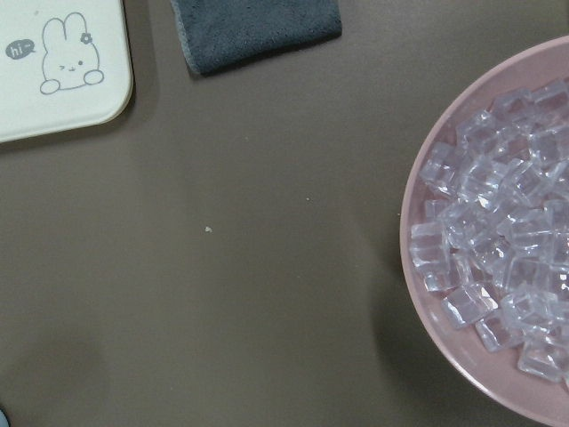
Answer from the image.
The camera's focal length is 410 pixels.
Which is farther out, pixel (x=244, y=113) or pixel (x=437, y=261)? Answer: Pixel (x=244, y=113)
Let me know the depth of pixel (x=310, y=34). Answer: 12.2 inches
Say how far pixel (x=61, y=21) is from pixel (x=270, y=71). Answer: 7.5 inches
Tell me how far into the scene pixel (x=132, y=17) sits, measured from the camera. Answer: 13.5 inches
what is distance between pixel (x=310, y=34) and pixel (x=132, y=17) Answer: 6.0 inches
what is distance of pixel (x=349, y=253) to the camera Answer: 12.5 inches
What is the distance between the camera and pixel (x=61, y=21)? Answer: 13.9 inches
